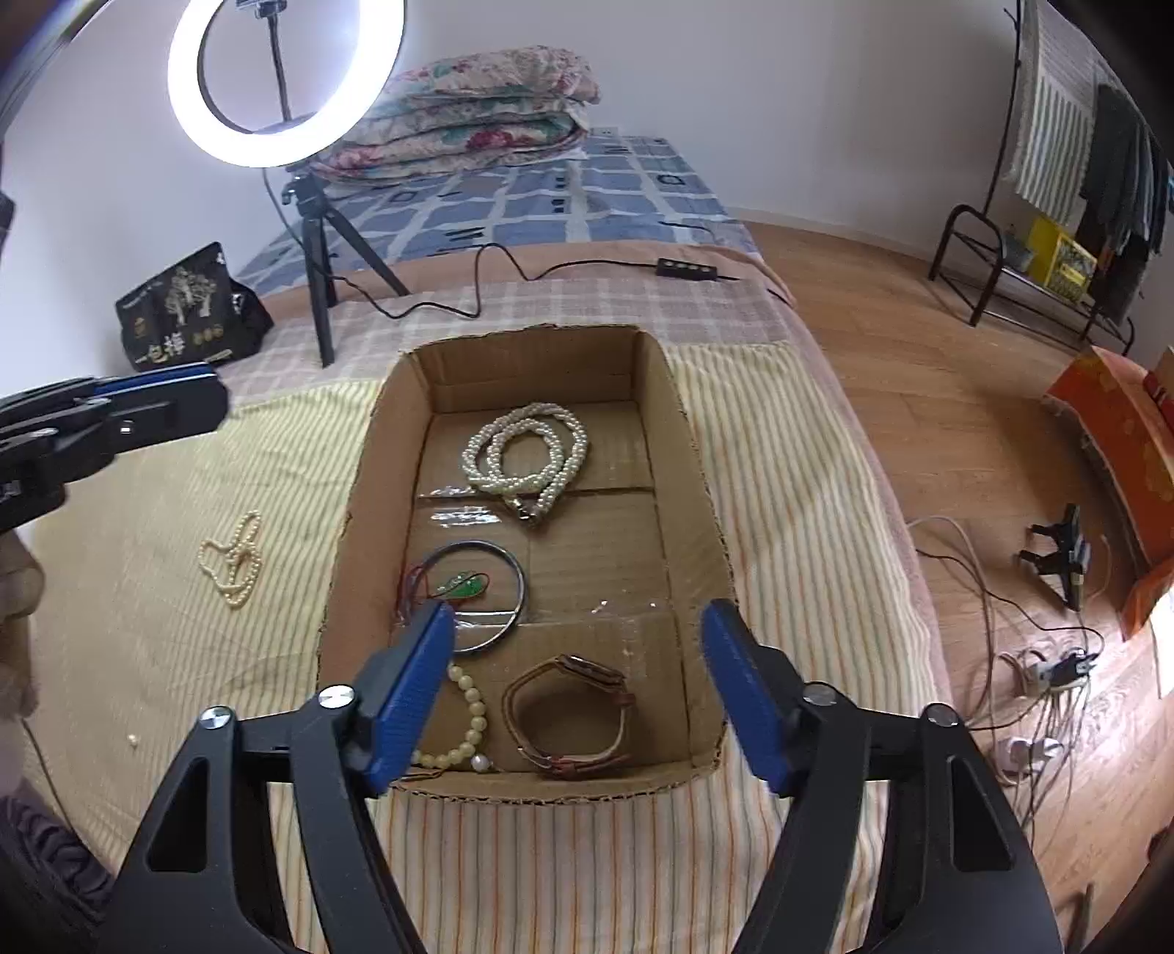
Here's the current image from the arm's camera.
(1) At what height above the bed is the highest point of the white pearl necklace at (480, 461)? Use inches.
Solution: 0.7 in.
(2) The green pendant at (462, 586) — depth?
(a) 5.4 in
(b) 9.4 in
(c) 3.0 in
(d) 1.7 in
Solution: b
